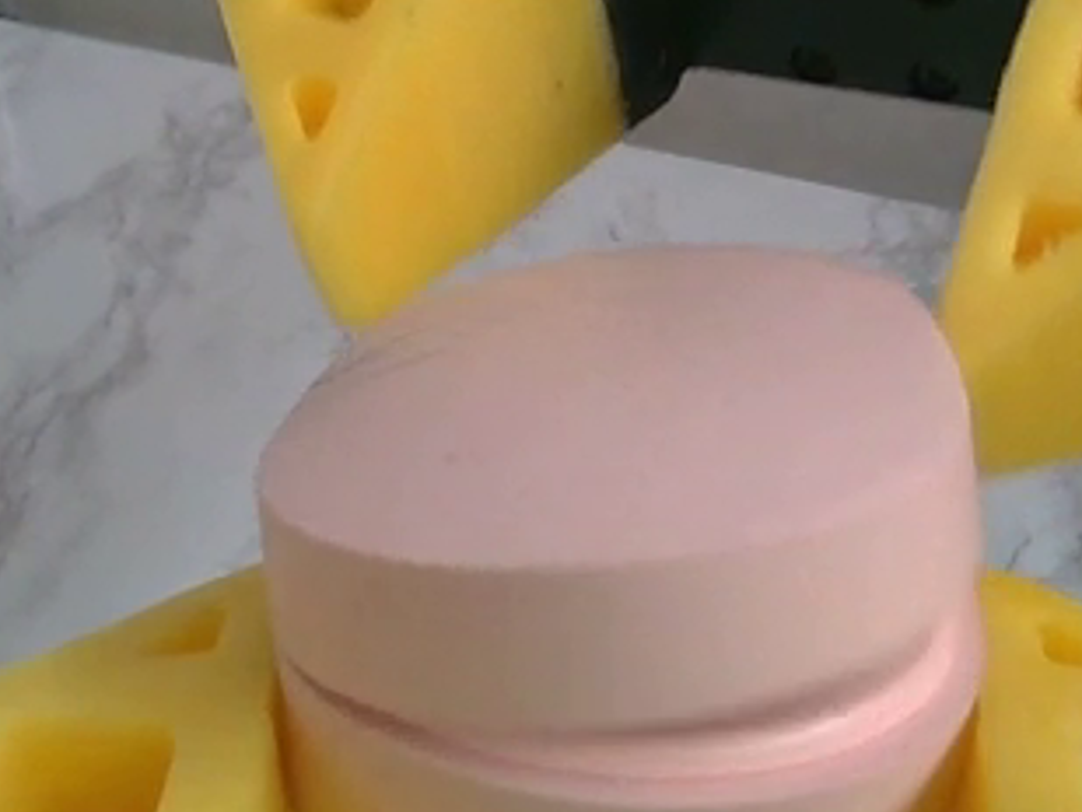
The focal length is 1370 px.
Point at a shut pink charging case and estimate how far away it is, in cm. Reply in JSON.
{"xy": [618, 628], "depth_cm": 5.7}
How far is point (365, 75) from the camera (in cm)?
11.9
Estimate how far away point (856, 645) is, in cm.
6.0
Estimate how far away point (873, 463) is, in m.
0.064
